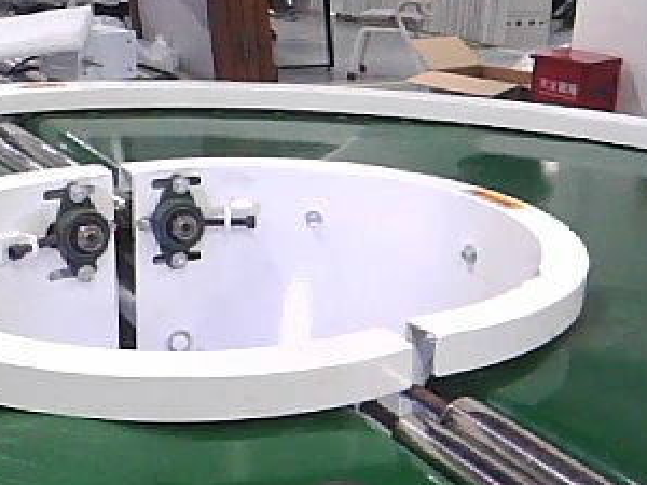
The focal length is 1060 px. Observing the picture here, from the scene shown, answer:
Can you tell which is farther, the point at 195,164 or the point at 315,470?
the point at 195,164

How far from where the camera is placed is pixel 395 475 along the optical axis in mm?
628

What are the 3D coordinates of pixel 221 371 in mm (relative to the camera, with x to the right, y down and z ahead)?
(-65, 82, 665)

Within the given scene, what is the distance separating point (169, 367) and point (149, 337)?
56.2 centimetres

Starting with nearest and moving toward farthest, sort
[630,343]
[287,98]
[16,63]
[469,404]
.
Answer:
[469,404]
[630,343]
[287,98]
[16,63]

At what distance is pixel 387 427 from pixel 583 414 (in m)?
0.139

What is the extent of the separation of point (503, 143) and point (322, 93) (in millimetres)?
364

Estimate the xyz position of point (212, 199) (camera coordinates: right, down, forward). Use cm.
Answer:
(-12.5, -4.9, 119.9)

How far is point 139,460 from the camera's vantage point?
0.626 m

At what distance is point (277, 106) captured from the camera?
1.758 meters

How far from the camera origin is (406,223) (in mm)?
1165

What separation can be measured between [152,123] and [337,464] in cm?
106.0

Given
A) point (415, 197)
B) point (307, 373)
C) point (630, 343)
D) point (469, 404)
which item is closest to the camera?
point (307, 373)

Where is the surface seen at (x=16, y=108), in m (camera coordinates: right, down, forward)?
(-0.464, -0.202, 1.611)

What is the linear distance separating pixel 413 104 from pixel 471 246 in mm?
680

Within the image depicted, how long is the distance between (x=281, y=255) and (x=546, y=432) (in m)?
0.566

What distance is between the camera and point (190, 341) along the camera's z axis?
1238mm

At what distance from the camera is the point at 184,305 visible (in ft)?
4.005

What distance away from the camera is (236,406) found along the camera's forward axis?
0.667m

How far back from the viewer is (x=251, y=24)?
2174 millimetres

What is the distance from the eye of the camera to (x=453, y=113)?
5.665 ft

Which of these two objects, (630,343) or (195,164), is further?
(195,164)

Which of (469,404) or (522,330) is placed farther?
(522,330)
